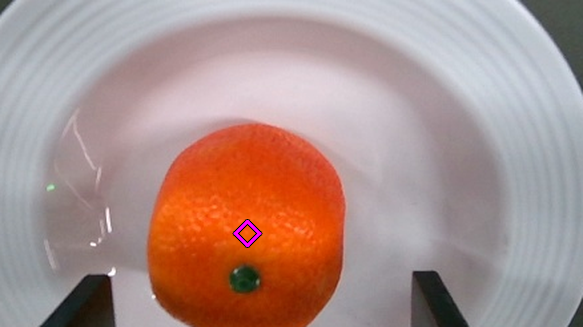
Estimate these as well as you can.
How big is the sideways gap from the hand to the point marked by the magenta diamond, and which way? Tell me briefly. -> Close to 0.3 cm to the left.
